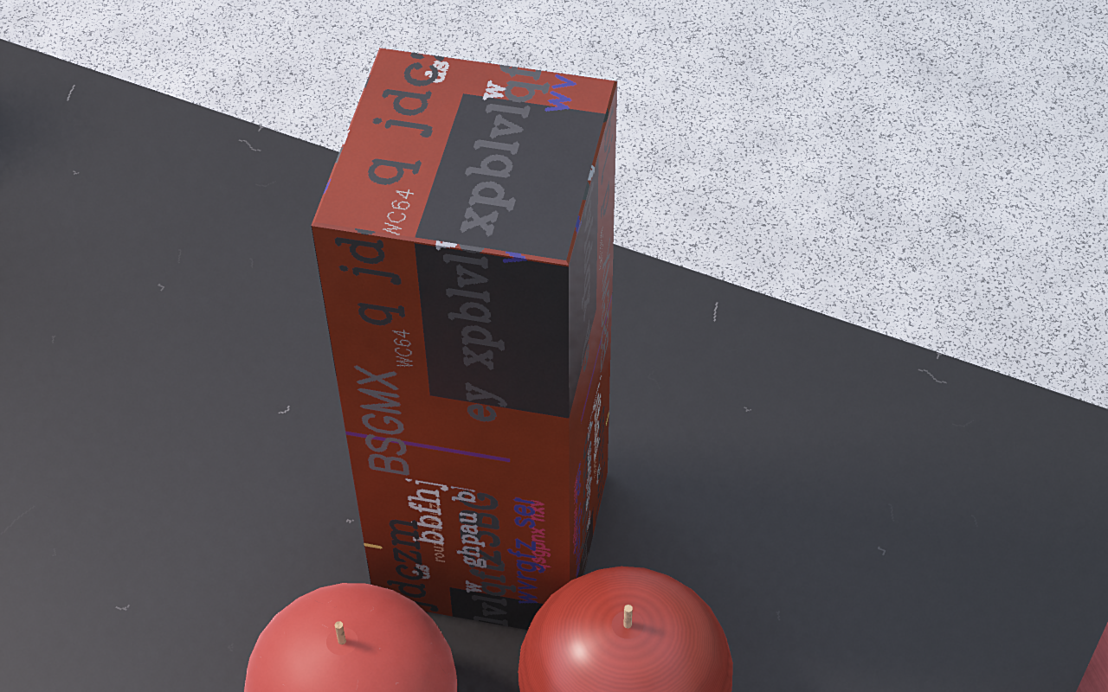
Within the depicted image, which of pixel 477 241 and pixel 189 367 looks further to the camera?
pixel 189 367

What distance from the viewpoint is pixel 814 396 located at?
0.714m

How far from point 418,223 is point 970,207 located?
1.203 m

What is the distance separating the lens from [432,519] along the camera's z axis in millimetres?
608

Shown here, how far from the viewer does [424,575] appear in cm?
63.8

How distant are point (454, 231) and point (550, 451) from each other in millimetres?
93

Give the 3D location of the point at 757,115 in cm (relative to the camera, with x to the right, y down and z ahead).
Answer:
(18.5, -21.0, 170.3)

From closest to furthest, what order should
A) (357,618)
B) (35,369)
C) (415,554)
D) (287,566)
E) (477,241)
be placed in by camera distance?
(477,241), (357,618), (415,554), (287,566), (35,369)

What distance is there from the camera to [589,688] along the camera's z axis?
1.888 ft

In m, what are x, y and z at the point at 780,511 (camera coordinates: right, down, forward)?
(0.082, 0.060, 0.683)

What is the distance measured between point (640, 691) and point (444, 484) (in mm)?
88

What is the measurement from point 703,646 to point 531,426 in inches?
3.69

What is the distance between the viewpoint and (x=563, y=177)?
0.511 m

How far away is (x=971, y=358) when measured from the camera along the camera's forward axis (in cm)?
153.1

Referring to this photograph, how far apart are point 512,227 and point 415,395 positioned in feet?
0.254

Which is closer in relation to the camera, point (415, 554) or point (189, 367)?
point (415, 554)

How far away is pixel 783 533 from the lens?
0.677 metres

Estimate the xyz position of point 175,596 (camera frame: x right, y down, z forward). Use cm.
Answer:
(-13.4, 8.9, 66.3)

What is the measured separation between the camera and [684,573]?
2.189 feet

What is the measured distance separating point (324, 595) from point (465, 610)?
7.0cm

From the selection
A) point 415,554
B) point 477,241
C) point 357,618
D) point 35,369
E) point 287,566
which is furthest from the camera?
point 35,369

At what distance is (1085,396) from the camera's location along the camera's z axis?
1506mm

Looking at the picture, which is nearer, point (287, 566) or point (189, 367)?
point (287, 566)
